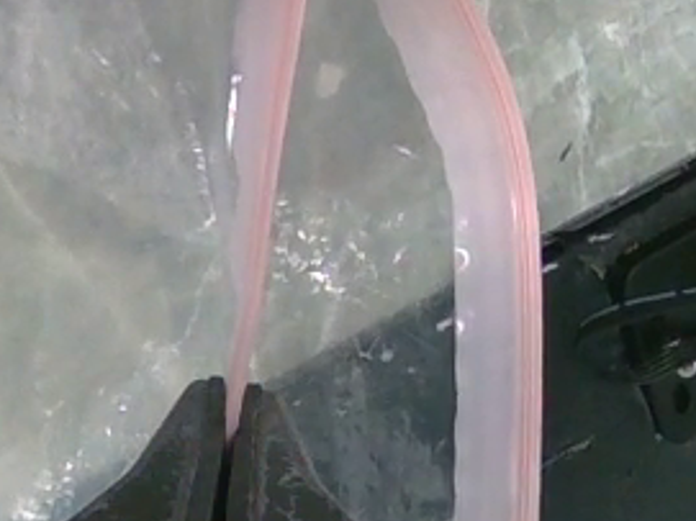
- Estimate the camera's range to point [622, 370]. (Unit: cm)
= 36.0
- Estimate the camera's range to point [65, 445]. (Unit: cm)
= 30.1
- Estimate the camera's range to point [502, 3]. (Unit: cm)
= 32.0
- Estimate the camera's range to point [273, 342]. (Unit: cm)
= 32.0
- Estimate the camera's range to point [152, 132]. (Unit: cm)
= 28.9
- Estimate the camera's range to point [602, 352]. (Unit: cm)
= 35.5
